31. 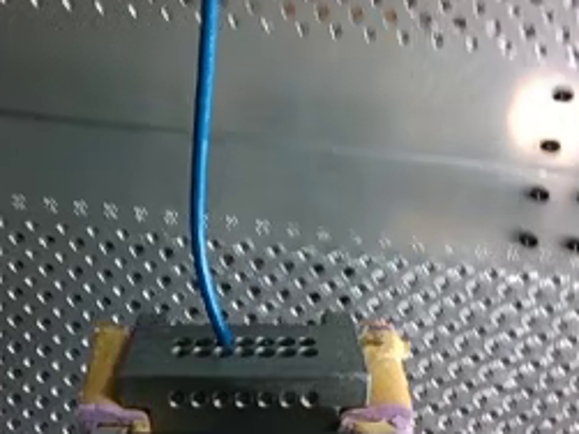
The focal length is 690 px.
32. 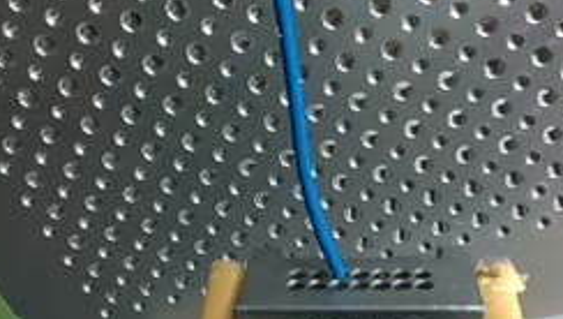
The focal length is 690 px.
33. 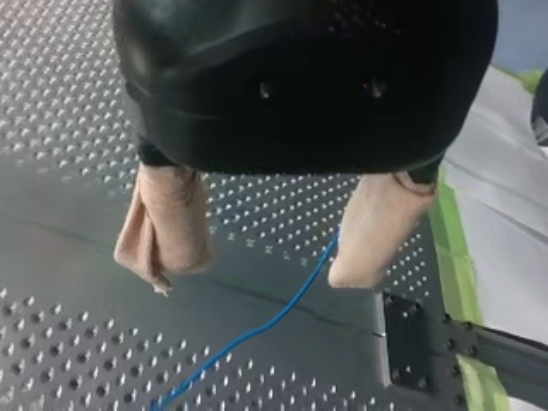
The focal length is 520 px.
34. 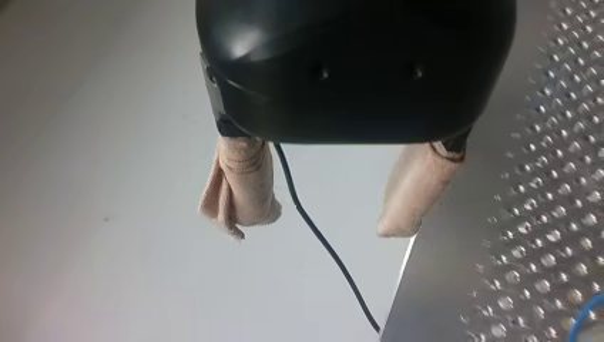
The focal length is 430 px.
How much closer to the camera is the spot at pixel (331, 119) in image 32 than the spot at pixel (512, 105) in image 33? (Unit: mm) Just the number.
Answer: 695
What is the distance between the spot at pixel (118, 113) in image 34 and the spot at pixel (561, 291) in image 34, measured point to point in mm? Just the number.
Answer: 1434
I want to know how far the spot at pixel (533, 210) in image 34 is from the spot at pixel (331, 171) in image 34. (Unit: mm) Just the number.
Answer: 888
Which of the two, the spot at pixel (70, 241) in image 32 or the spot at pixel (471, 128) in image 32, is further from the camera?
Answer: spot at pixel (70, 241) in image 32
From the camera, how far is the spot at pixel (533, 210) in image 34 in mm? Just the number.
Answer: 330
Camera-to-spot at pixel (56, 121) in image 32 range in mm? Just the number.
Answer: 326
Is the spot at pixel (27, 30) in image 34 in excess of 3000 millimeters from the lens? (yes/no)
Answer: No
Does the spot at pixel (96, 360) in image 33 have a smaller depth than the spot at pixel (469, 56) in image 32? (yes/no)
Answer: No
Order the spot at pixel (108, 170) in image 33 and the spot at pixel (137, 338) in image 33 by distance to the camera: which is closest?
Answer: spot at pixel (137, 338) in image 33
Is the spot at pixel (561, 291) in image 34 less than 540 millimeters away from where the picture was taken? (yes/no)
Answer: Yes
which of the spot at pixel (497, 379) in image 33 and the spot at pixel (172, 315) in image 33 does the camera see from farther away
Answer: spot at pixel (497, 379) in image 33
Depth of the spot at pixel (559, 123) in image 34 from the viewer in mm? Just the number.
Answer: 359
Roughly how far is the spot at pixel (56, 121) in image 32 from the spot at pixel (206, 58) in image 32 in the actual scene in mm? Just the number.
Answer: 77
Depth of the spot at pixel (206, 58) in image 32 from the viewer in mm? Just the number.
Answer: 302
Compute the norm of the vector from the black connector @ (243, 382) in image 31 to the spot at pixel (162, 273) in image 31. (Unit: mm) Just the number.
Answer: 350
